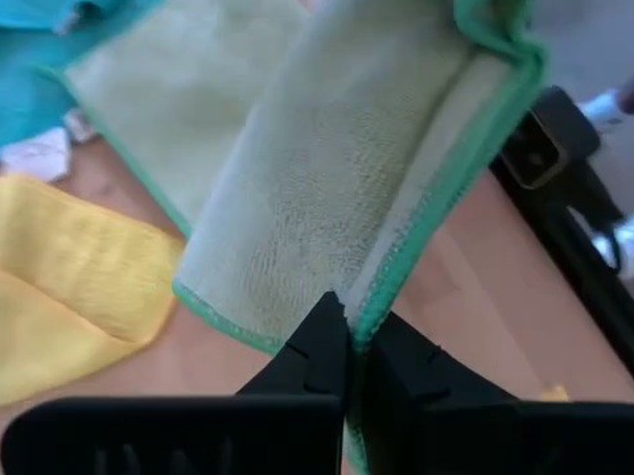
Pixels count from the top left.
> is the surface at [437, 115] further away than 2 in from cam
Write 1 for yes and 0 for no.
1
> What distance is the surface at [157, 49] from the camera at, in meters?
roughly 0.313 m
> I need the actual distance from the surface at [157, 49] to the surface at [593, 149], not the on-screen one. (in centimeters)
roughly 29.4 cm
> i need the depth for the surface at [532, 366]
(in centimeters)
roughly 25.0 cm
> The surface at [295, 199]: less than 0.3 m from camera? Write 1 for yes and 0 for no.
1
